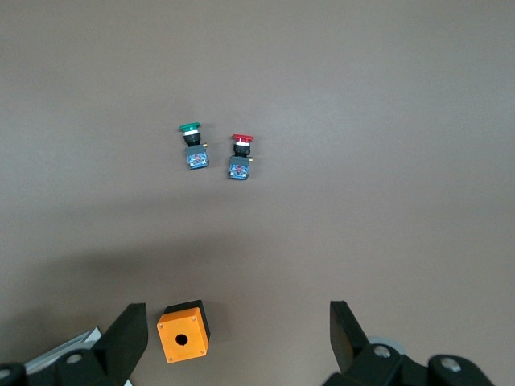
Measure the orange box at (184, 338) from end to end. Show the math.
True size ≈ 9.6 cm
Endpoints: (177, 305), (189, 359)
Size in the image = √((189 − 177)² + (359 − 305)²) = 55 px
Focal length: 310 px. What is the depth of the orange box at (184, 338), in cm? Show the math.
Depth = focal length × true size / size in the image = 310 × 9.6 / 55 = 54.1 cm
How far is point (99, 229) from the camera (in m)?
0.58
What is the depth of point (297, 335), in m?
0.62
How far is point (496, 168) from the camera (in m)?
0.58
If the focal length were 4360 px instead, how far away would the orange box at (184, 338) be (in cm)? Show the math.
Depth = focal length × true size / size in the image = 4360 × 9.6 / 55 = 761.0 cm
